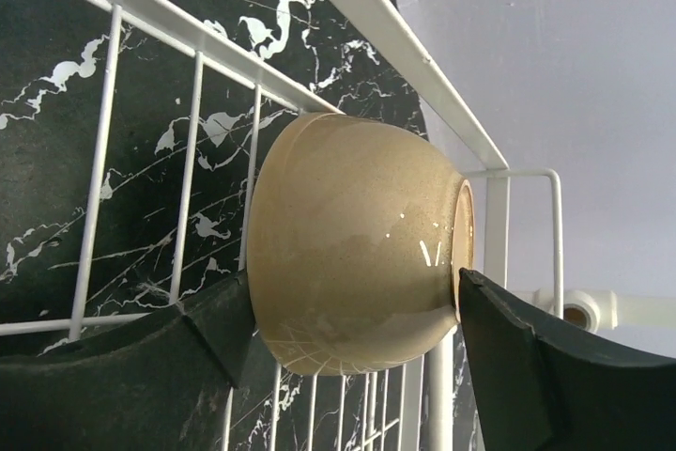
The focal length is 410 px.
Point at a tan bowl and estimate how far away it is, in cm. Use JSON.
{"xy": [354, 208], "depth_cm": 12.4}
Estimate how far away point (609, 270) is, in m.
0.50
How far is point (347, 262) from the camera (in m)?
0.12
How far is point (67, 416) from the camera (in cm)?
5.7
